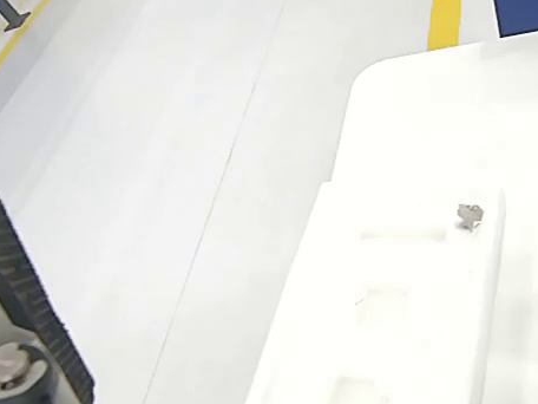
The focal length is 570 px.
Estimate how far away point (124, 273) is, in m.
1.690
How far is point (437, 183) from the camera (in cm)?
64.4
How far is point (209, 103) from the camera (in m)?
2.047
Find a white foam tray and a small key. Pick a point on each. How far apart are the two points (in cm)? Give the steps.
White foam tray: at (389, 340), depth ≈ 50.9 cm
Small key: at (470, 215), depth ≈ 55.0 cm
Gap in the image plane ≈ 13.9 cm
Depth gap = 55.0 − 50.9 = 4.1 cm
Straight-line distance = √(gap in the image plane² + depth gap²) = √(13.9² + 4.1²) = 14.5 cm
